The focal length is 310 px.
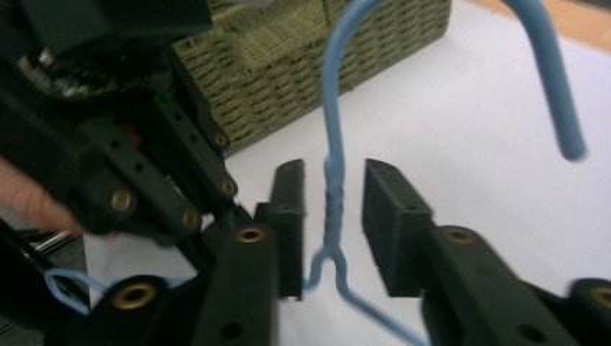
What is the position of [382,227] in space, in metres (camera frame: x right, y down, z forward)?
(0.021, 0.015, 0.085)

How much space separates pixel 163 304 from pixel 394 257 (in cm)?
5.2

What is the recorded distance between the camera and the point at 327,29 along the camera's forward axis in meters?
0.278

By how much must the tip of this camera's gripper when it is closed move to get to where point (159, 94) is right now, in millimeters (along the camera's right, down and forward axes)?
(-67, -38, 11)

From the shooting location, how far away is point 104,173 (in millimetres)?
102

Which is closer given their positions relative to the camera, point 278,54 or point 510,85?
point 278,54

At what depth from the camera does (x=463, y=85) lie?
0.301 metres

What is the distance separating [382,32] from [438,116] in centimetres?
9.9

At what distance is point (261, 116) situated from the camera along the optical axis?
0.292 meters

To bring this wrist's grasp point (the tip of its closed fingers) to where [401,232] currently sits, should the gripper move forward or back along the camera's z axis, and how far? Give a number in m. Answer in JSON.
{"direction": "back", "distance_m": 0.038}

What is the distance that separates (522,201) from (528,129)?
0.073 meters

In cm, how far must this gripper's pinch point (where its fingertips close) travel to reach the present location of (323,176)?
15.8

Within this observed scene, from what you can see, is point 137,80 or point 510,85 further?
point 510,85

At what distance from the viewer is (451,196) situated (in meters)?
0.236

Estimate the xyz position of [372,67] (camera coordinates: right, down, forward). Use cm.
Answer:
(7.0, -10.9, 32.4)

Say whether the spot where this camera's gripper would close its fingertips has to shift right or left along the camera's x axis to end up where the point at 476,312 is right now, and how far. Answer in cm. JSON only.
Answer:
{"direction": "right", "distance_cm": 1.8}

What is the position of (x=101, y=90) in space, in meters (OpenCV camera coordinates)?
(-0.069, -0.028, 0.105)

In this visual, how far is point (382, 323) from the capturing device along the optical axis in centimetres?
19.6

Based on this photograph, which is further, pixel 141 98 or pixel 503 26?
pixel 503 26

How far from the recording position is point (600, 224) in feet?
0.673

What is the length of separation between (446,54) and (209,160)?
0.302 m

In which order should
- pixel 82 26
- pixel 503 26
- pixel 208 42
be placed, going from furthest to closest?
1. pixel 503 26
2. pixel 208 42
3. pixel 82 26

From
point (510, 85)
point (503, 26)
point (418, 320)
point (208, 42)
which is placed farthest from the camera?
point (503, 26)

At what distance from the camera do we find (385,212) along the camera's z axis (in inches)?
3.24

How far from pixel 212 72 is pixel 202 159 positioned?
0.144 m

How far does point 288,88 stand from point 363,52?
0.086 m

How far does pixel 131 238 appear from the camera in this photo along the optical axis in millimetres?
270
